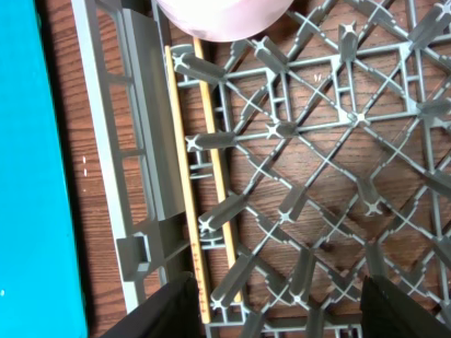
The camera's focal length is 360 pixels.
Q1. how far ahead of the gripper tips is the teal tray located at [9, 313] along its axis
Answer in a sentence.
A1. The remaining forward travel before the fingers are even with the teal tray is 199 millimetres.

Q2. quick one: wrist camera frame, up or down for the fingers to point at the teal tray
Answer in a sentence.
A2. To point right at the teal tray, the image-frame shift for the gripper is down.

Q3. I'm aiming for the teal tray: left or right from here? Answer in a sentence.
A3. To line up with the teal tray, the gripper must shift left.

